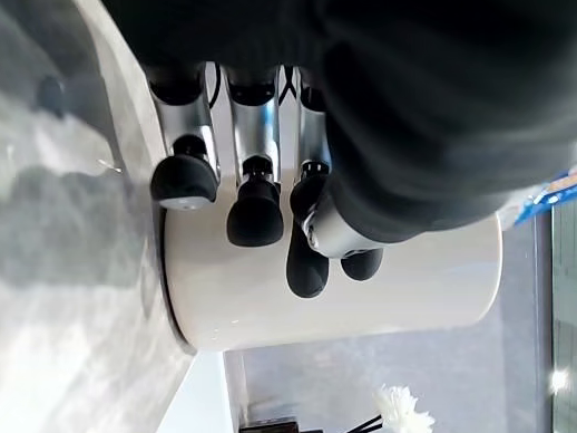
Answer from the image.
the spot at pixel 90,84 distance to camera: 110 mm.
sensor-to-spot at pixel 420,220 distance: 67 mm.
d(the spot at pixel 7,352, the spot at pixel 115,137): 76 mm.
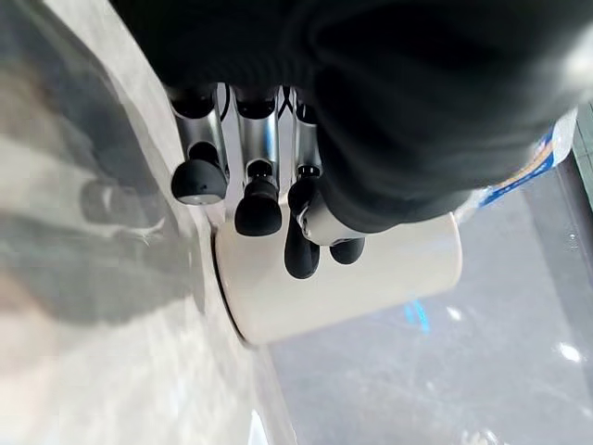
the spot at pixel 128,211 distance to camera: 93 mm.
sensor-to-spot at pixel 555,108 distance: 44 mm.
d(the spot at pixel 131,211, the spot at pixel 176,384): 56 mm.
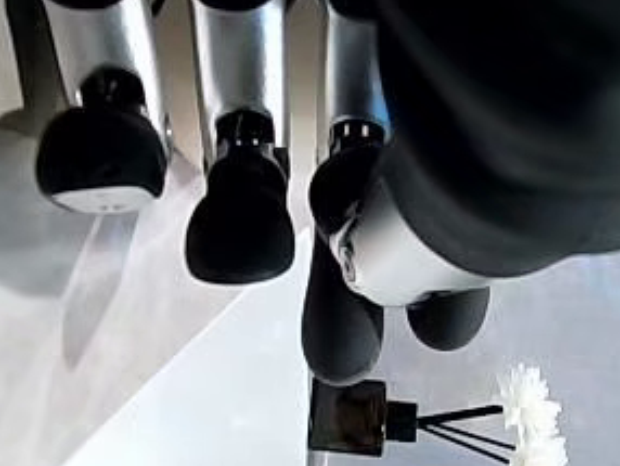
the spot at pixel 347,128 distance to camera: 136 mm.
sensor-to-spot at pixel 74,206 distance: 128 mm.
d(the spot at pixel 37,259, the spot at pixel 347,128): 62 mm.
